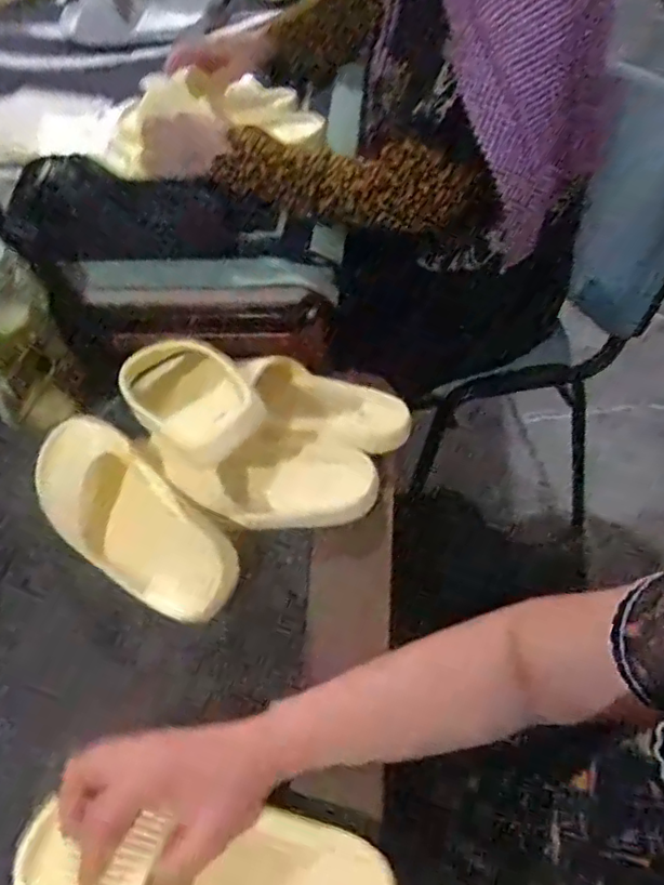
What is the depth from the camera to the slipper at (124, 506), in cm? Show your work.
Opposite edges: (45, 439), (219, 610)
Physical size across the line of sight: about 21.6 cm
Apparent size = sqrt((219 - 45)^2 + (610 - 439)^2) = 244 px
Focal length: about 650 px
Depth = focal length * physical size / apparent size = 650 * 21.6 / 244 = 57.5 cm
